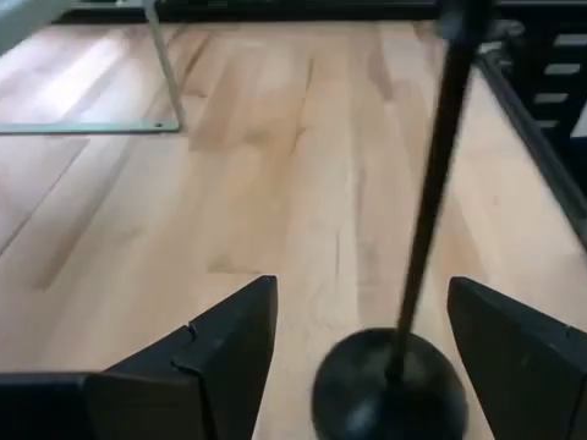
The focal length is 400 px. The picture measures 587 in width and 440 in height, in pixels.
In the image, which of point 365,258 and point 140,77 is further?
point 140,77

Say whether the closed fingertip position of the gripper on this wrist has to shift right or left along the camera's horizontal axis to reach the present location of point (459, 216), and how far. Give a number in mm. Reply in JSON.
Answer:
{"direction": "right", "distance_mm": 125}

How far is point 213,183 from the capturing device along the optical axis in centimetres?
36.8

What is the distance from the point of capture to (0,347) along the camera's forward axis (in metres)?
0.248

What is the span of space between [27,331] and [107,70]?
1.318 ft

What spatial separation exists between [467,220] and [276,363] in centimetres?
20.4

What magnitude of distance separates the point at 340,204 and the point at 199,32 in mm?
461

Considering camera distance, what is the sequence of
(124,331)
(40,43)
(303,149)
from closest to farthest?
(124,331) → (303,149) → (40,43)

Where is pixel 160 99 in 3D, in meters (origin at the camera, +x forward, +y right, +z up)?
(0.485, -0.156, 0.143)

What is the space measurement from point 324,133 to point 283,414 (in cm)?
30.2

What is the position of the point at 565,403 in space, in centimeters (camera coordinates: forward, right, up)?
(5.8, 4.3, -2.9)

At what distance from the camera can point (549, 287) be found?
0.272 meters

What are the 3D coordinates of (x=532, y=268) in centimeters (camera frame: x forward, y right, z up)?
(28.8, 18.4, -3.7)

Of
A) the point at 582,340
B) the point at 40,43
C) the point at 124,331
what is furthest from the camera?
the point at 40,43

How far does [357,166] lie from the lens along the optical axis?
1.286 feet

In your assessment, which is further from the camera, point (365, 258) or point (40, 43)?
point (40, 43)

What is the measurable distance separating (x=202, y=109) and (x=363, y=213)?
0.245 metres

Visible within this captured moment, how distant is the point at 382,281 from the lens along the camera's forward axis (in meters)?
0.285

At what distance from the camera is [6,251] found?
306 mm

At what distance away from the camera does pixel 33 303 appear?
0.892 ft

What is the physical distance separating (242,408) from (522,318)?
0.059m

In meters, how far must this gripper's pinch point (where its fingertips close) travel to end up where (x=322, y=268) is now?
0.187

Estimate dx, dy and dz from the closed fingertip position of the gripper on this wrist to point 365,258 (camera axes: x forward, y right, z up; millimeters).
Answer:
(193, 35, -9)

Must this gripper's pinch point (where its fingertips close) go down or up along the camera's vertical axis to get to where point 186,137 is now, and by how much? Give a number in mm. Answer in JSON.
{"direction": "up", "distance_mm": 106}

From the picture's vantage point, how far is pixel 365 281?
11.21 inches

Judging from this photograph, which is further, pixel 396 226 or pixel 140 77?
pixel 140 77

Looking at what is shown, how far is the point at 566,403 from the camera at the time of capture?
0.058 meters
